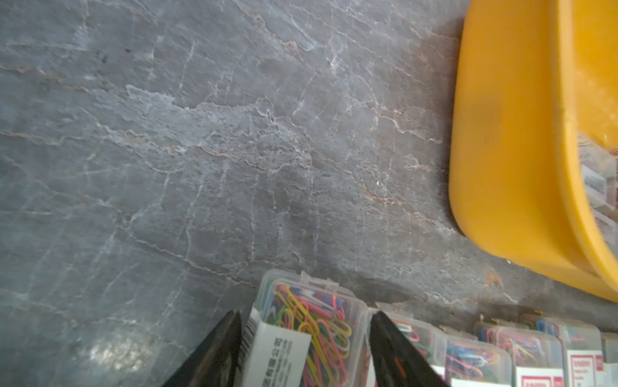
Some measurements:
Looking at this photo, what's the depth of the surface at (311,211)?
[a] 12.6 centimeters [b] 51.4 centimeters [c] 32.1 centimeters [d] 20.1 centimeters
a
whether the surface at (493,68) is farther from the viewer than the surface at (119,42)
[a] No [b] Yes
b
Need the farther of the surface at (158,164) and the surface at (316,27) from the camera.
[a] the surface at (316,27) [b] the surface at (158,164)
a
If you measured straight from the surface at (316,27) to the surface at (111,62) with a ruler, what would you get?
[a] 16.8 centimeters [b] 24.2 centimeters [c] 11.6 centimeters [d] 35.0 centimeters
c
